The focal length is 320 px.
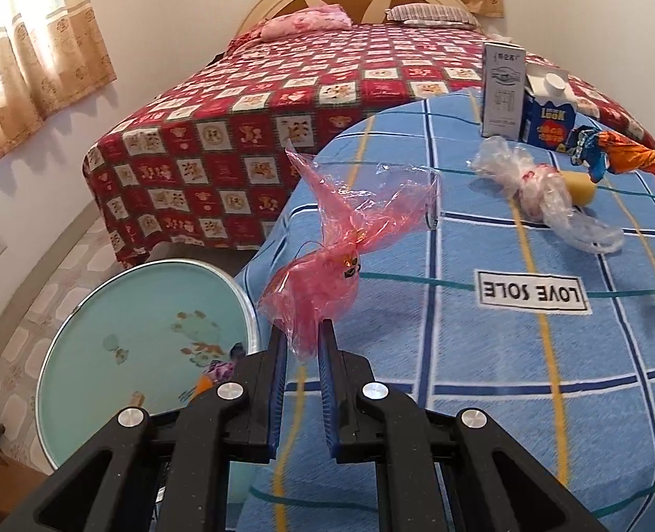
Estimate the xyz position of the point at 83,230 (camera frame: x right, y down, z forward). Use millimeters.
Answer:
(-1399, -191, 1468)

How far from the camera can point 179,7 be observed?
1.84m

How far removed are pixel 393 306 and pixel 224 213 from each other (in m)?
0.75

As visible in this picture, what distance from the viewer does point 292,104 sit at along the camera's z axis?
60.4cm

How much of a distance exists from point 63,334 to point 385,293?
0.958 ft

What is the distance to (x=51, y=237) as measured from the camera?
4.077 feet

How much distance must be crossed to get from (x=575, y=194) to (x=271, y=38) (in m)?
2.07

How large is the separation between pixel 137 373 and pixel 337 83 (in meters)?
0.65

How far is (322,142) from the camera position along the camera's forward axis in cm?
66.1

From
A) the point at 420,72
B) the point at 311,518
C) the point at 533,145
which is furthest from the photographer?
the point at 420,72

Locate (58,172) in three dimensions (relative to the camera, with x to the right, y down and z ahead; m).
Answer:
(-1.447, -0.492, 1.243)

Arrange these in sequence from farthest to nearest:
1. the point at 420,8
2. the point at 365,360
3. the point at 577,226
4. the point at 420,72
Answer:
the point at 420,8 > the point at 420,72 > the point at 577,226 > the point at 365,360

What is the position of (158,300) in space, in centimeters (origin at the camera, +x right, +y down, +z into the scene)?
(-17.3, 3.7, 29.9)

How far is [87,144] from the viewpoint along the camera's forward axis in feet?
4.65

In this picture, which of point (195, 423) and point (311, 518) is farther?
point (311, 518)

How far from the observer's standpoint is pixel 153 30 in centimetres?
172.9

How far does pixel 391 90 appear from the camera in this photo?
56.8 cm

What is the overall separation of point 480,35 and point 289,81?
1.48m

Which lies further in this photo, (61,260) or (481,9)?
(481,9)

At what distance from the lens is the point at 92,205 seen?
1523 mm

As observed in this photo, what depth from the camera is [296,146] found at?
67.5cm

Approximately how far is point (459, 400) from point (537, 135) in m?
0.36

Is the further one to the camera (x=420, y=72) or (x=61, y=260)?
(x=61, y=260)
